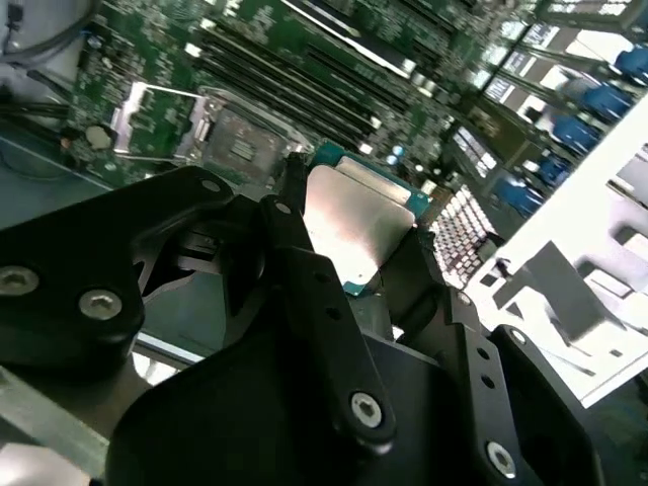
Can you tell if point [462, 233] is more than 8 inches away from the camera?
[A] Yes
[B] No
A
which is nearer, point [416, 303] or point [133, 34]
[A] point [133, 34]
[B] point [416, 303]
B
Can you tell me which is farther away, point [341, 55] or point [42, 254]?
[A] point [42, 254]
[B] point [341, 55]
B
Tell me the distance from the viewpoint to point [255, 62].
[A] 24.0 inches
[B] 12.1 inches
B
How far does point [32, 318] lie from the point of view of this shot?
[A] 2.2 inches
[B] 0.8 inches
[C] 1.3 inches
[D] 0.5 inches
A
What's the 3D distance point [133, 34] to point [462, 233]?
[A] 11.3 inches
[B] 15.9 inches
A
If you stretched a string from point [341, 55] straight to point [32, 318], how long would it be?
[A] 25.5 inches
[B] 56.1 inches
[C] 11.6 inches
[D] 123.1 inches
C
